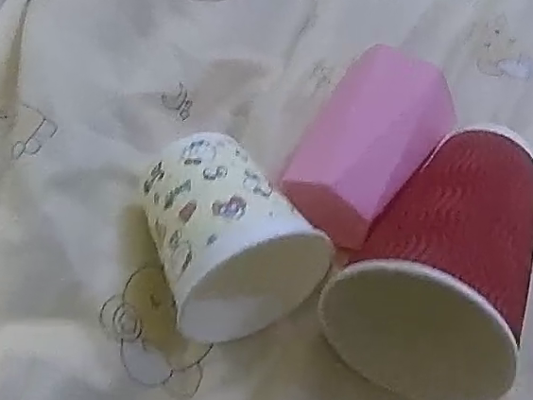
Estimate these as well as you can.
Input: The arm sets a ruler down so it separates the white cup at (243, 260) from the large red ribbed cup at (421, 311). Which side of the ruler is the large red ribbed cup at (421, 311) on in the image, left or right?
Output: right
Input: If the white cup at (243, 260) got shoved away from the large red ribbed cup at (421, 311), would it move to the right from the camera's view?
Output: no
